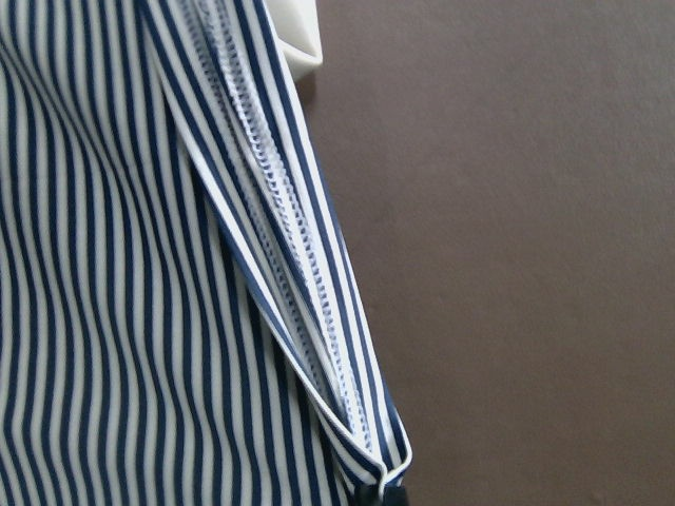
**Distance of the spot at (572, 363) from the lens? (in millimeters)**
181 mm

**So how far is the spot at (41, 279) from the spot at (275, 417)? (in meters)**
0.094 m

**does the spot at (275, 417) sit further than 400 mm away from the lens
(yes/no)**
no

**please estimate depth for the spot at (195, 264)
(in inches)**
6.5 in

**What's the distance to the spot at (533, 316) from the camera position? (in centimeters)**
18.2 cm

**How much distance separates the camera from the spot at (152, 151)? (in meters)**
0.162 m

